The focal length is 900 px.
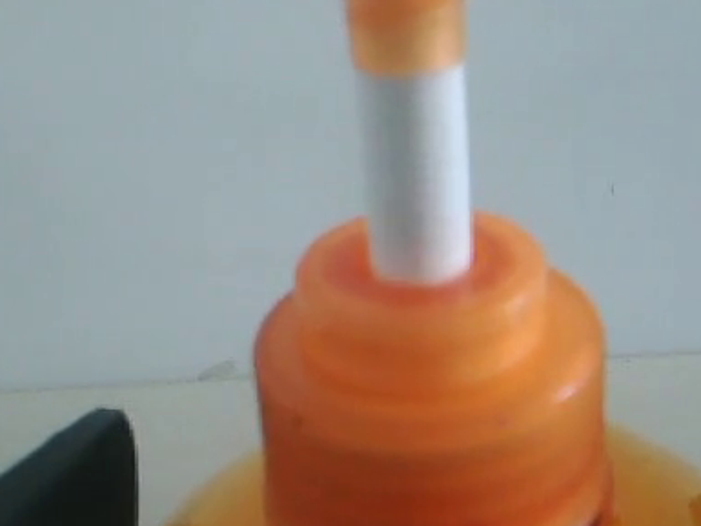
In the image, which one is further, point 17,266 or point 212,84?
point 17,266

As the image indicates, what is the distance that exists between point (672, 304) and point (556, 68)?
14.7cm

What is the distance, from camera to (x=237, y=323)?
0.49 m

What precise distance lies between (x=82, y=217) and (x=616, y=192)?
26.5 cm

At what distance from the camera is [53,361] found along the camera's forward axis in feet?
1.66

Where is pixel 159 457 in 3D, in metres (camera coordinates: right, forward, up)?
(-0.090, 0.442, -0.092)

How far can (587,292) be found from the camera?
0.46m

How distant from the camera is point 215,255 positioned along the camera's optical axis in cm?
46.7

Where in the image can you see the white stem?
[417, 181]

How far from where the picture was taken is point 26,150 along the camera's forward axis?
1.466 feet

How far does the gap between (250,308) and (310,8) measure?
0.534 ft

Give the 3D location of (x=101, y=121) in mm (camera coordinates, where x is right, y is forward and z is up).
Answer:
(-117, 436, 67)

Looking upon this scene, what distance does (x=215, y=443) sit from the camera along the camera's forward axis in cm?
44.8

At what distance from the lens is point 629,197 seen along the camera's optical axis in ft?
1.42

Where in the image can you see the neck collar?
(432, 399)

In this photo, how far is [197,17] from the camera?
408 millimetres

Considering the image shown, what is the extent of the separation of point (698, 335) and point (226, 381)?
0.835 feet

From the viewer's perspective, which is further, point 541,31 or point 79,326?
point 79,326
